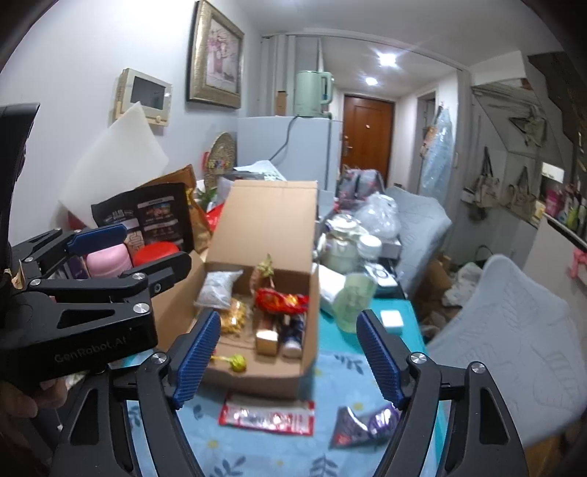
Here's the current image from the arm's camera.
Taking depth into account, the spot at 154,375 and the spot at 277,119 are 43.5 inches apart.
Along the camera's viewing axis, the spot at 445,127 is 59.0 inches out.
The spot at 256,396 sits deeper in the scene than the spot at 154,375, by 8.8 inches.
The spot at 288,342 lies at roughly 14.1 inches from the camera.
